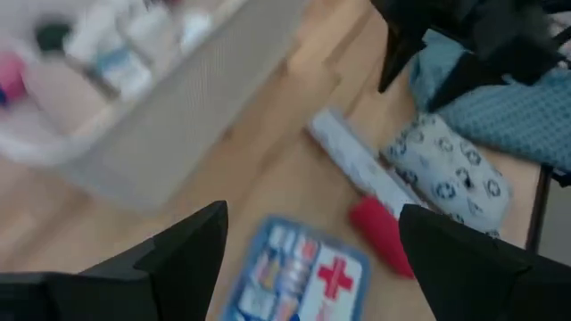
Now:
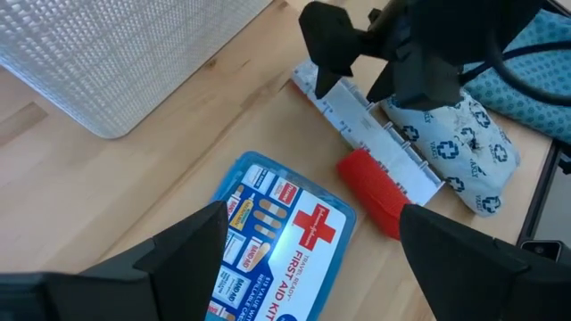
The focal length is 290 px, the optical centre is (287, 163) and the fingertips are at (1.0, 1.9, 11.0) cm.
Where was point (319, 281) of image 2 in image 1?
out of view
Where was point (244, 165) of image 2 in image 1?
[267, 228]
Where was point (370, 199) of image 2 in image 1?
[381, 243]
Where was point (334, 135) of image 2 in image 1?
[343, 183]
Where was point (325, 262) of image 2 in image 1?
[347, 310]
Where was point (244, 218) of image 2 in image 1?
[273, 277]
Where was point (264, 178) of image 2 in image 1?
[286, 238]
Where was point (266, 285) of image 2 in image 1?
out of view
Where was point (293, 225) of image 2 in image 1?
[316, 278]
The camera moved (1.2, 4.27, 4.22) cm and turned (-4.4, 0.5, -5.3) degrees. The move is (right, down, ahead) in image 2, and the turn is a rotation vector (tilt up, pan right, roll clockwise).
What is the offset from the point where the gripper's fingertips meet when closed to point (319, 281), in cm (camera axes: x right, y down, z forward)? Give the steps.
Same point in image 1: out of view, so can't triangulate
Depth: about 26.6 cm
Right of the camera = (x - centre x) * depth / focal length = (319 - 287) * 26.6 / 290 = 2.9 cm
Down from the camera = (y - centre y) * depth / focal length = (281 - 163) * 26.6 / 290 = 10.8 cm
From the fingertips = (right, down, depth) - fingertips = (2.9, 10.8, 26.6) - (1.0, 1.9, 11.0) = (1.9, 8.9, 15.6) cm
Is that point where the fingertips would close? no
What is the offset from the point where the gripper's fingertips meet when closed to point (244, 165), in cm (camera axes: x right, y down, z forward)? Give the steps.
Same point in image 1: (267, 228)
Lens distortion: small
Without the rotation = (267, 228) rotated by (4.4, -0.5, 5.3) degrees = (260, 203)
Parallax in y = 203 - 165 = 38 px
Pixels from centre = 203 - 163 = 40 px
Depth = (focal length * move down - pixels from centre * move ahead) / parallax = (290 * 4.27 - 40 * 4.22) / 38 = (1238.3 - 168.8) / 38 = 1069.5 / 38 = 28.1 cm
Right of the camera = (x - centre x) * depth / focal length = (244 - 287) * 28.1 / 290 = -4.2 cm
Down from the camera = (y - centre y) * depth / focal length = (165 - 163) * 28.1 / 290 = 0.2 cm
From the fingertips = (right, down, depth) - fingertips = (-4.2, 0.2, 28.1) - (1.0, 1.9, 11.0) = (-5.2, -1.7, 17.1) cm
Is that point where the fingertips would close? no
